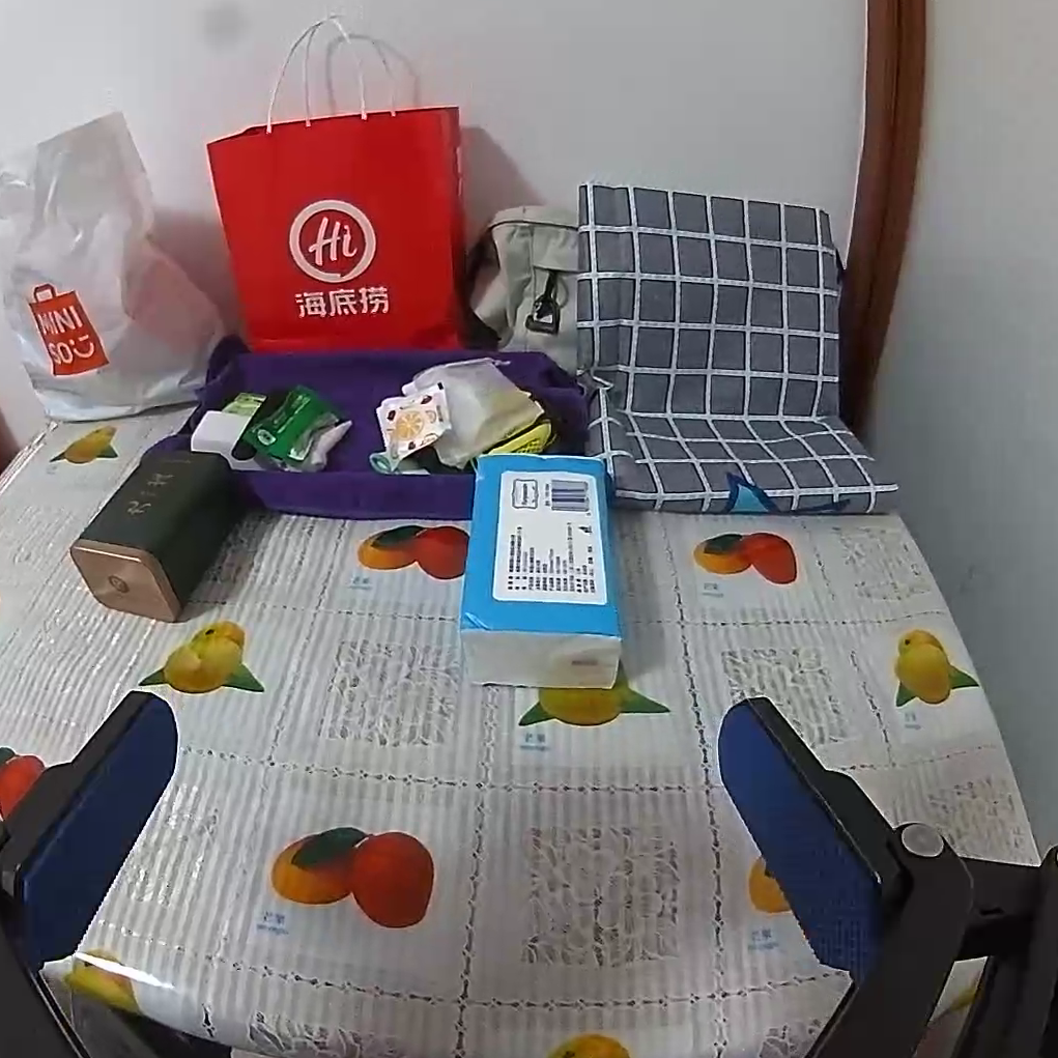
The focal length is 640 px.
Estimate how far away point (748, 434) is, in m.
0.540
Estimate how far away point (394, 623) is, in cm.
42.0
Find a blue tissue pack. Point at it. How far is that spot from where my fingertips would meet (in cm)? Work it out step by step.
Where the fingertips would meet: at (455, 691), depth ≈ 12.9 cm
Blue tissue pack: at (540, 566), depth ≈ 37.1 cm
Forward = object depth - fingertip depth = 37.1 - 12.9 = 24.2 cm
Right of the fingertips ≈ 5.2 cm
Down from the fingertips ≈ -0.7 cm
Total distance = √(forward² + right² + down²) = √(24.2² + 5.2² + (-0.7)²) = 24.8 cm
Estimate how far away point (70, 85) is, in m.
0.546
